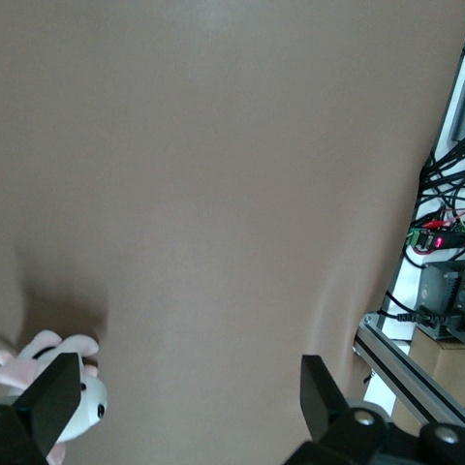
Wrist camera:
need to line the fingers up with the pink toy, which way, left or right?
a) right
b) left
b

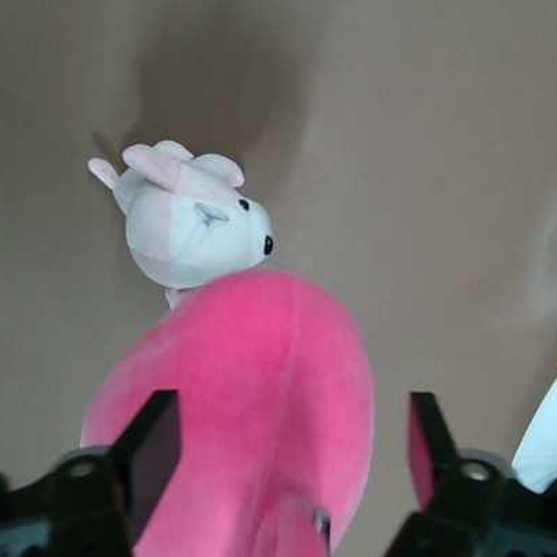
need to line the fingers up with the pink toy near [264, 356], which way, left or right?
a) left
b) right
a

